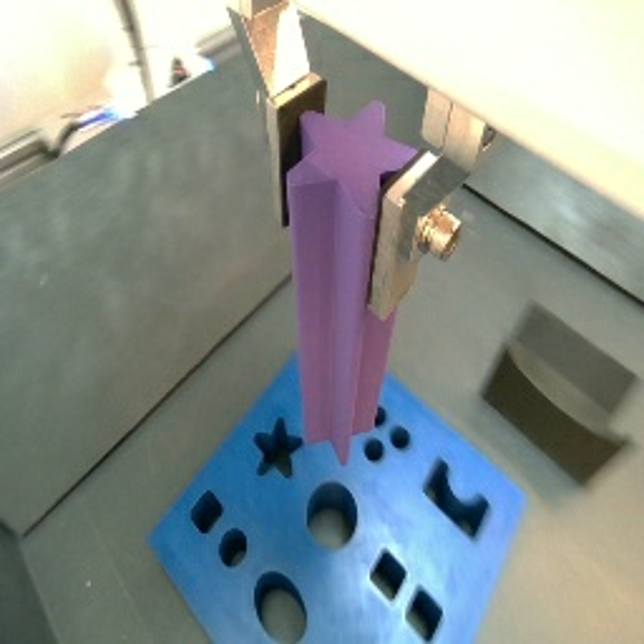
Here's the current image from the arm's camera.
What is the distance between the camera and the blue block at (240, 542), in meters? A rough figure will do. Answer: about 0.33 meters
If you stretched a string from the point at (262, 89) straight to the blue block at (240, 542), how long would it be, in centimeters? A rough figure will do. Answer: about 28 centimeters
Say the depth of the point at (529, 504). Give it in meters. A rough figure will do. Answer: about 0.38 meters
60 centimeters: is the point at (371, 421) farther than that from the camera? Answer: nope
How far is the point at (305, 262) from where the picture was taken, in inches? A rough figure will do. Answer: about 6 inches
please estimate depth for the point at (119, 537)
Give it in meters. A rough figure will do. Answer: about 0.36 meters
